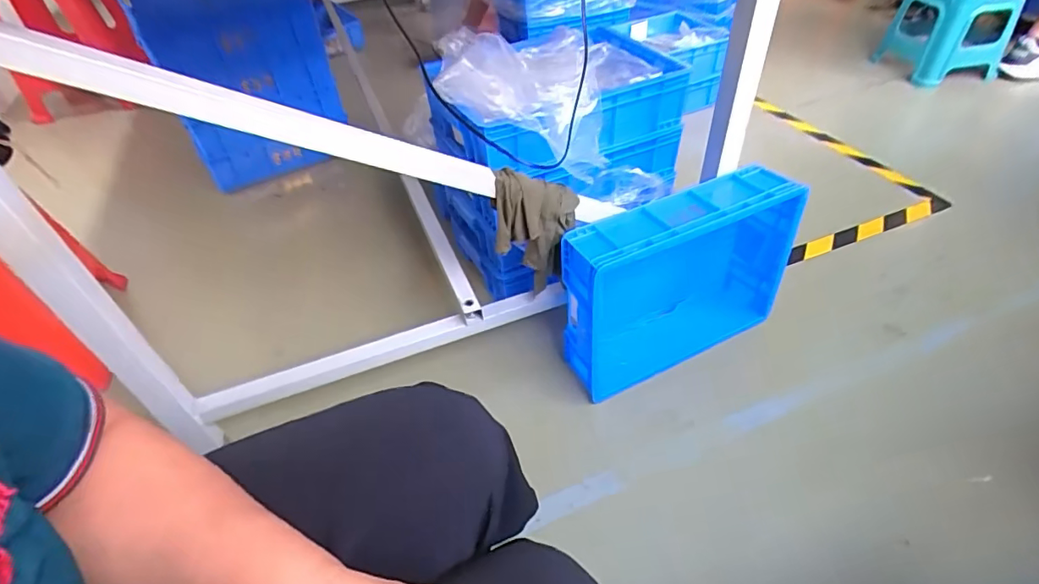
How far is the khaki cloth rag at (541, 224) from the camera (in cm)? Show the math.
Opposite edges: (533, 178), (533, 296)
True size ≈ 18.4 cm
Size in the image = 296 - 178 = 118 px
Focal length ≈ 530 px
Distance from the camera = focal length · true size / size in the image = 530 · 18.4 / 118 = 82.6 cm
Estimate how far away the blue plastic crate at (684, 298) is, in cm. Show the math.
Opposite edges: (566, 321), (806, 203)
True size ≈ 46.2 cm
Size in the image = √((806 - 566)² + (321 - 203)²) = 267 px
Distance from the camera = focal length · true size / size in the image = 530 · 46.2 / 267 = 91.7 cm
